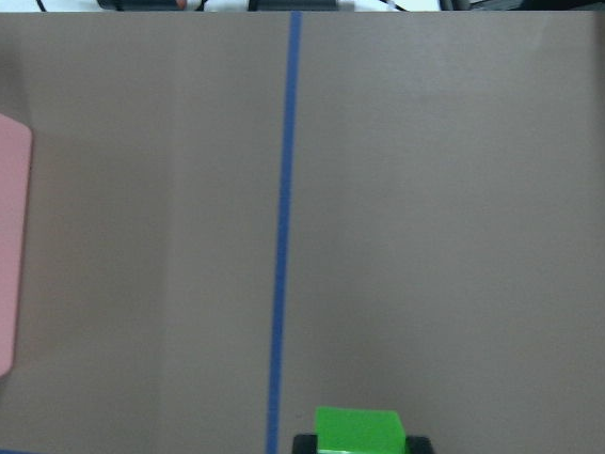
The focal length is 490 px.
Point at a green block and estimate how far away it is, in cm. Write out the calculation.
Position in the image: (347, 432)
Endpoints: (316, 430), (403, 430)
Span in the image = 403 - 316 = 87 px
True span ≈ 2.8 cm
Distance from the camera = focal length × true span / span in the image = 490 × 2.8 / 87 = 15.8 cm
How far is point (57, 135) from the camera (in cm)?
45.2
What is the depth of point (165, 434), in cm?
41.5
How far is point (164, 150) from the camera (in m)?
0.44
